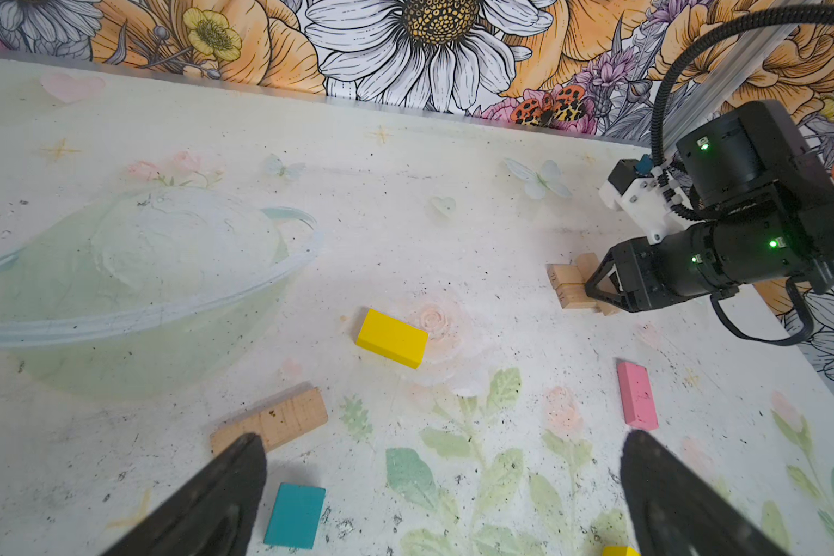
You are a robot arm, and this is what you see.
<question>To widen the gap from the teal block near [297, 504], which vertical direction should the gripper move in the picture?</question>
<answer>Up</answer>
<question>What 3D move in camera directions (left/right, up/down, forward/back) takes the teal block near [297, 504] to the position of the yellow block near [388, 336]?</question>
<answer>Right: 4.2 centimetres, up: 7.8 centimetres, forward: 10.0 centimetres</answer>
